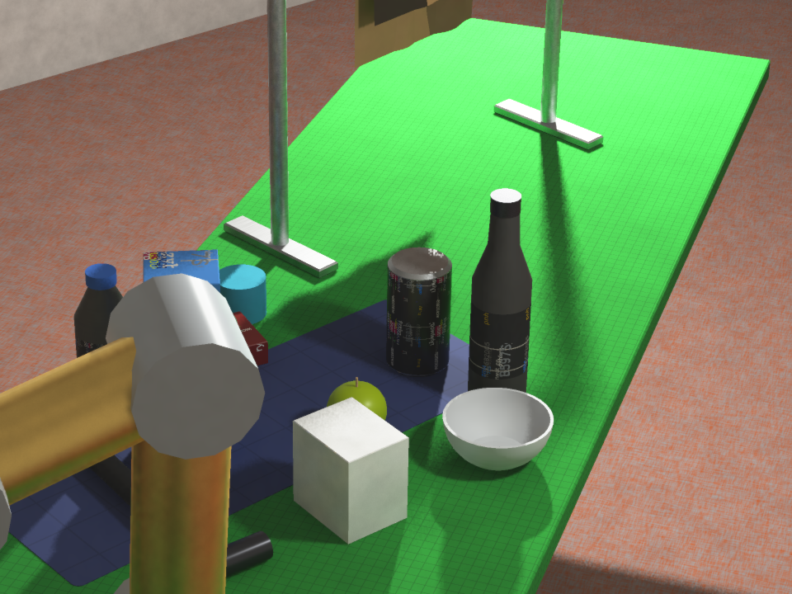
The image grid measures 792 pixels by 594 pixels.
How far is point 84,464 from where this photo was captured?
4.694ft

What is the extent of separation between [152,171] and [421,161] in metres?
1.890

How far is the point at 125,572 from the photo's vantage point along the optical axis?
6.120ft

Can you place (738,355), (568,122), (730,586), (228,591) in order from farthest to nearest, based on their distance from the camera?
(738,355) → (730,586) → (568,122) → (228,591)

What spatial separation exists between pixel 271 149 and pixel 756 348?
5.620ft

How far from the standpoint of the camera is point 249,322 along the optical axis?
219.5cm

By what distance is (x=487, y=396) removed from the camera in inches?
81.05

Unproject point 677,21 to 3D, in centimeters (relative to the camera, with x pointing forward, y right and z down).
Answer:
(518.1, 70.2, -68.8)

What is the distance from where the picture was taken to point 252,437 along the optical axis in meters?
2.055

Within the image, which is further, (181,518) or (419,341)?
(419,341)

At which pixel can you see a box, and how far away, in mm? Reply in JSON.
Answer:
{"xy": [350, 469], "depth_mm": 1865}

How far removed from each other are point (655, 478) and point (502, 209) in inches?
60.19

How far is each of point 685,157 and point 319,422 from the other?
34.60 inches

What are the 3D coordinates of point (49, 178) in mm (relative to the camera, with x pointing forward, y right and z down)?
(4371, -728, -249)

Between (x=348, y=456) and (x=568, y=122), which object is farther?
(x=568, y=122)

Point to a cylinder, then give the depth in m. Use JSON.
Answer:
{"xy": [245, 290], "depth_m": 2.224}

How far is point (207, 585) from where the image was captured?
60.62 inches

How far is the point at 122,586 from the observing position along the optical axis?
1.616 meters

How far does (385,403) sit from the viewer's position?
2.045 meters
